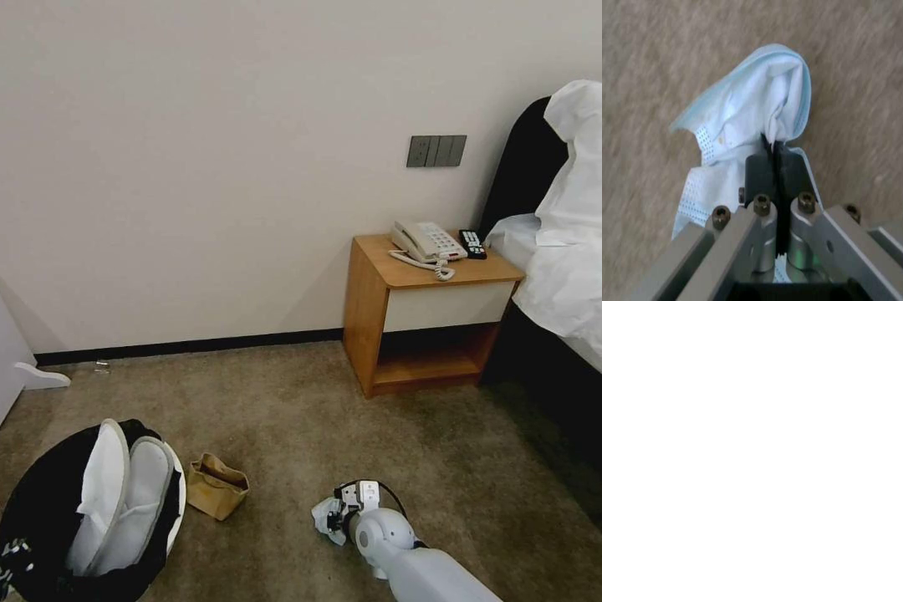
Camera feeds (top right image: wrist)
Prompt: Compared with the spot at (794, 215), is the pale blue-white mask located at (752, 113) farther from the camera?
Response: yes

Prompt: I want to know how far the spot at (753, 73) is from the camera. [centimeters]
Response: 12.2 cm or so.

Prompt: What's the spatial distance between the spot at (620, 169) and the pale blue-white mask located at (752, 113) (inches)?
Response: Around 4.0 in.

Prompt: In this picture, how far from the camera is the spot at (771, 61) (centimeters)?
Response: The spot at (771, 61) sits about 11.9 cm away.

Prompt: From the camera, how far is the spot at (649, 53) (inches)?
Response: It's roughly 5.9 in from the lens.

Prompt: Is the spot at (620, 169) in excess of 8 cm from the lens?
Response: yes

